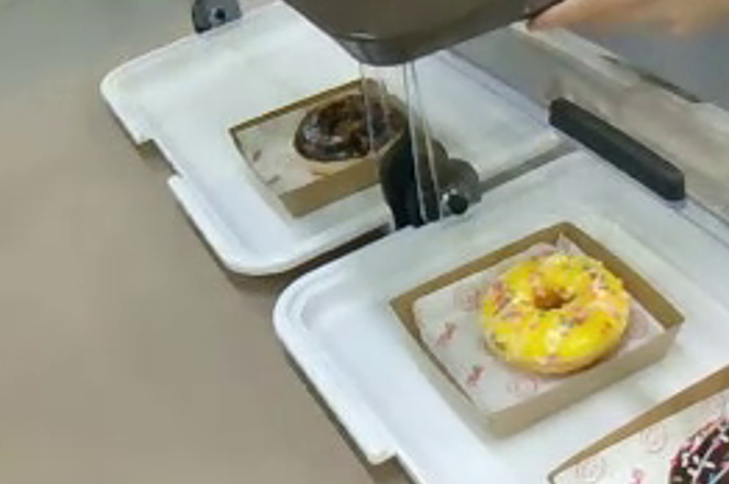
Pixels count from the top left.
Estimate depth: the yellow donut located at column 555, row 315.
~60 centimeters.
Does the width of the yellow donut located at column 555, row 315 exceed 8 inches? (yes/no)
No.
